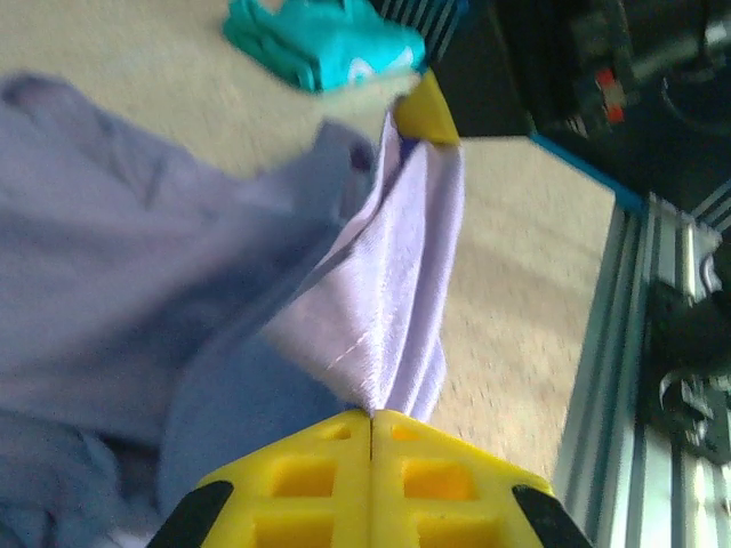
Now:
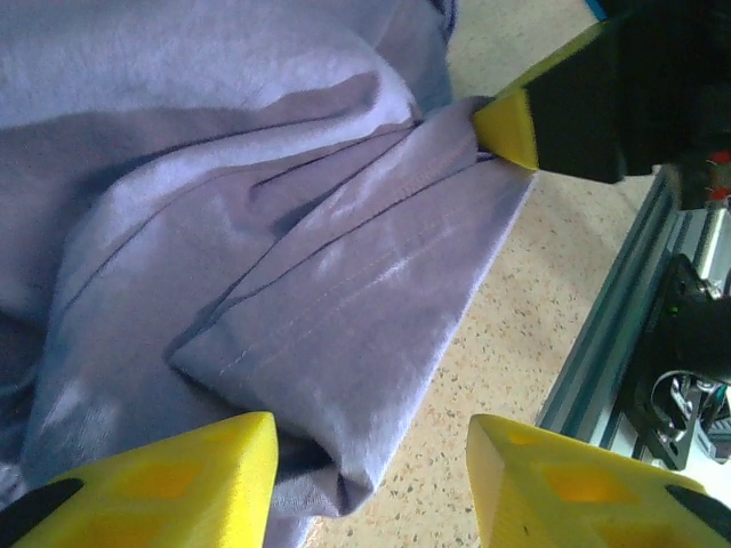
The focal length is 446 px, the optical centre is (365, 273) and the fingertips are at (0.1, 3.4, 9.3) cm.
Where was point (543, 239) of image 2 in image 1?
[516, 303]
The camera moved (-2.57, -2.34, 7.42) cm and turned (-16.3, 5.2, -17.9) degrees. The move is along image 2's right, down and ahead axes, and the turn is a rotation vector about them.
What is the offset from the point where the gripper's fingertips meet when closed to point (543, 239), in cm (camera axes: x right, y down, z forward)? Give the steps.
In image 1: (516, 303)
Lens distortion: small
Corrected for the turn = (516, 303) rotated by (16.3, -5.2, 17.9) degrees = (477, 216)
Parallax in x = 477 - 543 = -66 px
Pixels from centre = 477 - 365 = 112 px
Depth = (focal length * move right - pixels from centre * move ahead) / parallax = (446 * (-2.57) - 112 * 7.42) / (-66) = (-1146.22 - 831.04) / (-66) = -1977.26 / (-66) = 30.0 cm
Right of the camera = (x - centre x) * depth / focal length = (543 - 365) * 30.0 / 446 = 12.0 cm
Down from the camera = (y - centre y) * depth / focal length = (239 - 273) * 30.0 / 446 = -2.3 cm
From the fingertips = (right, down, depth) - fingertips = (12.0, -2.3, 30.0) - (0.1, 3.4, 9.3) = (11.9, -5.7, 20.7) cm
Between the fingers? no
